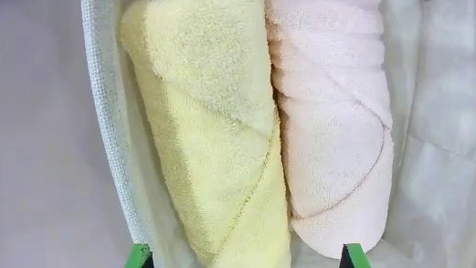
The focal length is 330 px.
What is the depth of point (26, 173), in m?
0.28
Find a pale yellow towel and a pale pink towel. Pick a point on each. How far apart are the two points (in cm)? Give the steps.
Pale yellow towel: pixel (214, 140), depth ~ 17.8 cm
Pale pink towel: pixel (333, 104), depth ~ 17.9 cm
Offset in the image plane ~ 6.9 cm
Depth offset = 17.9 - 17.8 = 0.1 cm
Total distance = sqrt(offset in the image plane**2 + depth offset**2) = sqrt(6.9**2 + 0.1**2) = 6.9 cm
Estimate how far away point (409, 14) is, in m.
0.21
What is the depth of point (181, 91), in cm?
15.7
